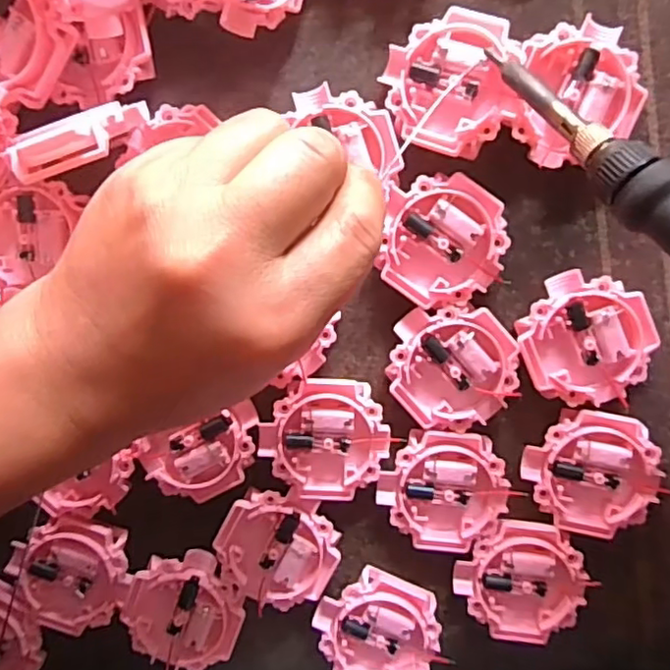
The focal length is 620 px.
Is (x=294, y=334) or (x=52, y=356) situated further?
(x=52, y=356)

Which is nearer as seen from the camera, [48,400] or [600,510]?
[48,400]

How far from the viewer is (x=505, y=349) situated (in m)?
0.259

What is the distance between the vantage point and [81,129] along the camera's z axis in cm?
21.9

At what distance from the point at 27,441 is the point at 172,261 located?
0.081 meters

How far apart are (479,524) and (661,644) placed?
0.351 ft

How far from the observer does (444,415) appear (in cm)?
26.2

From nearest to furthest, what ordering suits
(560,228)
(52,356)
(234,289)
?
(234,289) < (52,356) < (560,228)

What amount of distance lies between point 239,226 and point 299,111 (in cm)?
10.7

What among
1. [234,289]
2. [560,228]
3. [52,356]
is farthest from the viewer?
[560,228]

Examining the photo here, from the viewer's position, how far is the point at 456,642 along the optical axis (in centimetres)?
32.1

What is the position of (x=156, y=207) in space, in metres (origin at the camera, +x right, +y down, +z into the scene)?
(-0.048, -0.034, 0.166)

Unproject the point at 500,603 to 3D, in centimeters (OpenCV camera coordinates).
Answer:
(7.3, 11.8, 27.2)

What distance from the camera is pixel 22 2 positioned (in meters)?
0.229

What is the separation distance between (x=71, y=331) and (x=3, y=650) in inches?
7.37

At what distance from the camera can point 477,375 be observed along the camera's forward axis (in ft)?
0.847

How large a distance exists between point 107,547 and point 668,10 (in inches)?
12.88

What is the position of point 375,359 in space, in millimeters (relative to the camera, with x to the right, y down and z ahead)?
(18, 11, 273)

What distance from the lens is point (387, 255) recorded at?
0.836 feet

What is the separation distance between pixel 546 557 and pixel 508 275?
0.401 ft

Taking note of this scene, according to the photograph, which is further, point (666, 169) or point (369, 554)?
point (369, 554)

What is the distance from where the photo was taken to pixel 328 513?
280 millimetres

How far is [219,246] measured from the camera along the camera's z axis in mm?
160
